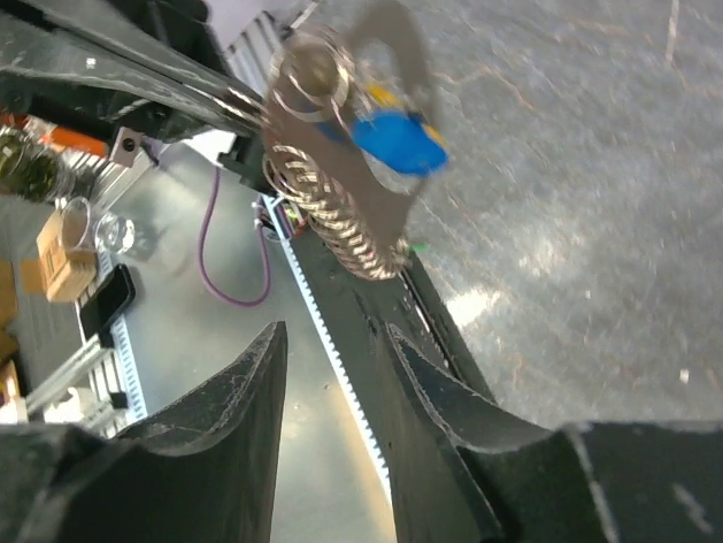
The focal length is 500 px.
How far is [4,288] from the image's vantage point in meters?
2.67

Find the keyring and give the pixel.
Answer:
(335, 122)

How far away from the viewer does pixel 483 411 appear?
8.3 centimetres

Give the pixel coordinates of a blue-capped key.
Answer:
(398, 140)

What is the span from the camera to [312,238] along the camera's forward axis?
2.073ft

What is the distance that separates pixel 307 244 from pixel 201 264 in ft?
0.65

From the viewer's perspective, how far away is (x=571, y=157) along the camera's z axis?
492 mm

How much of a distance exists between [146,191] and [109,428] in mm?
400

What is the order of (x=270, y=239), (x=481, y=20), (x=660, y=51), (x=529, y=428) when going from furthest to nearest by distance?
(x=270, y=239), (x=481, y=20), (x=660, y=51), (x=529, y=428)

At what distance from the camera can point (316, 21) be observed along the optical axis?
27.62 inches

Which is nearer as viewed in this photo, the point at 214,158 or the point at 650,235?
the point at 650,235

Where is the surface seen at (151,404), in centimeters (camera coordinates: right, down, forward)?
(-32.3, 20.4, 74.2)

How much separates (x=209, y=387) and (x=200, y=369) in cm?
65.0

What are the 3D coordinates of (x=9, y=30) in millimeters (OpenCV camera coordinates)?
(-112, -77, 151)

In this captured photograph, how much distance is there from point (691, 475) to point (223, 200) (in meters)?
0.74

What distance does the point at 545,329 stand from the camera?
479 mm

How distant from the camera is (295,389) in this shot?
2.001 ft

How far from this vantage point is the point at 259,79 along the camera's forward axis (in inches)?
29.13

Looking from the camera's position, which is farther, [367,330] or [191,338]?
[191,338]
